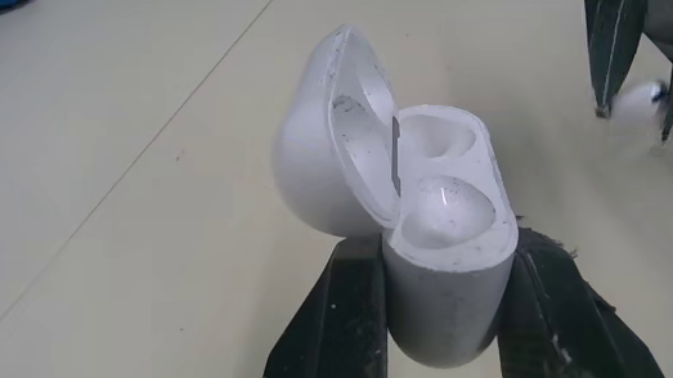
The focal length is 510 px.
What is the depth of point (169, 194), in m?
0.282
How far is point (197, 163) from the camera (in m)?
0.307
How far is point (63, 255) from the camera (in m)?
0.243
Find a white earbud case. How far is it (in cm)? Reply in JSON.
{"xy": [442, 237], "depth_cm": 7.7}
